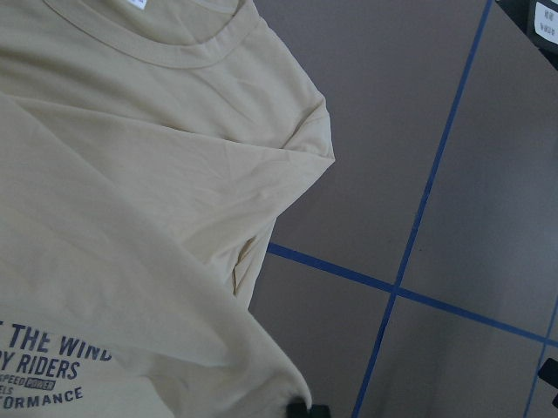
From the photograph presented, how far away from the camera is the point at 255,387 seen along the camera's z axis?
0.590 feet

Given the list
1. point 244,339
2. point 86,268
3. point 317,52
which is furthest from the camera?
point 317,52

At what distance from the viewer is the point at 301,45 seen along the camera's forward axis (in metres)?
0.387

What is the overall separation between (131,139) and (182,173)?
48mm

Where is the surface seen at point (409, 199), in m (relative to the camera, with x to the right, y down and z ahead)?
(0.155, -0.014, 0.484)

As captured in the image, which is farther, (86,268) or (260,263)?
(260,263)

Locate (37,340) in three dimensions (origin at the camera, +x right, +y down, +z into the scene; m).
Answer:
(-0.176, 0.094, 0.295)

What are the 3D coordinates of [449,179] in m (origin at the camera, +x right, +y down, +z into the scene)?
(0.217, -0.040, 0.518)

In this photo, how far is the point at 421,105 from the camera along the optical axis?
1.574ft

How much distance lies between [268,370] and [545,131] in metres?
0.643

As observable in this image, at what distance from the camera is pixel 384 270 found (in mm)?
473

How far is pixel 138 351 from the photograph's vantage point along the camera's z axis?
0.204 meters

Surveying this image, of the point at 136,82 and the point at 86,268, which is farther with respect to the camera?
the point at 136,82

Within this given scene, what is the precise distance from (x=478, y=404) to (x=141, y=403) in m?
0.506

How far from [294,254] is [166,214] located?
0.136 metres

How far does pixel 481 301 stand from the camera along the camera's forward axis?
582 mm

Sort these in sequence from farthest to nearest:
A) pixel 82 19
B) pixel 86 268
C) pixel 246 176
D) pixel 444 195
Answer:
1. pixel 444 195
2. pixel 246 176
3. pixel 82 19
4. pixel 86 268

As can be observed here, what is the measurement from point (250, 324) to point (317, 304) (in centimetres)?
25.4

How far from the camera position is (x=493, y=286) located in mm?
592

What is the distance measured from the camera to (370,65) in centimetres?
43.4

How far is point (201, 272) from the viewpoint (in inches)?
7.66

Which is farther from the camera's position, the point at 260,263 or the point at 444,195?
the point at 444,195

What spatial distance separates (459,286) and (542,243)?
0.216 m
